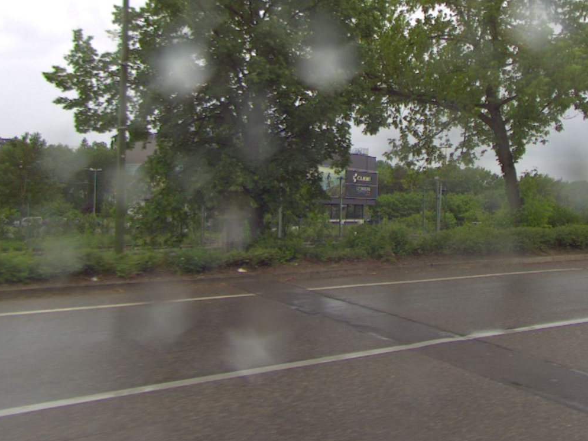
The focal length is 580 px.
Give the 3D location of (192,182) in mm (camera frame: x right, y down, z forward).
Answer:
(-1887, -677, 10804)

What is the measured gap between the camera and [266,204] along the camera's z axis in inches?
472

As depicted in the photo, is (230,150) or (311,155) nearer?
(230,150)

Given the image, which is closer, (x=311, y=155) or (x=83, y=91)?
(x=83, y=91)

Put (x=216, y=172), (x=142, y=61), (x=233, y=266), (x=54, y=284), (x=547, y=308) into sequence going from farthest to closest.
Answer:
(x=142, y=61), (x=216, y=172), (x=233, y=266), (x=54, y=284), (x=547, y=308)

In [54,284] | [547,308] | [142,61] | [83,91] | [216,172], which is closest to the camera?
[547,308]

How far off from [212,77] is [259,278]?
3.87 meters

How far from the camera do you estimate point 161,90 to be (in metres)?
10.8

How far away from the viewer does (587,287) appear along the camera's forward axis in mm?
9028

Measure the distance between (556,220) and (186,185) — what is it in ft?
32.3

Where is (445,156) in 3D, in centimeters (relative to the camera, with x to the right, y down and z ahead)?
(484, -195, 1851)

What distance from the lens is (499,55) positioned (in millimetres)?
13393

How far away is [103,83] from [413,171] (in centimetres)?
1047

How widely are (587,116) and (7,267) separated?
576 inches

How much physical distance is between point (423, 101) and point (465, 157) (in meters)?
2.54

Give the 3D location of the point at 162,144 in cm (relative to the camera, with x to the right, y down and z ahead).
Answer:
(-279, -155, 1226)

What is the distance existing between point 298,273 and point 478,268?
3.48m

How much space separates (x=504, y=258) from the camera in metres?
12.6

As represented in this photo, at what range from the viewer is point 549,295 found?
8.32m

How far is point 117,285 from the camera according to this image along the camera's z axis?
8.48 metres

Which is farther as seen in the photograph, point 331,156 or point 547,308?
point 331,156

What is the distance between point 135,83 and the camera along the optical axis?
11743 mm

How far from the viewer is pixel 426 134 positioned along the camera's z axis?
697 inches
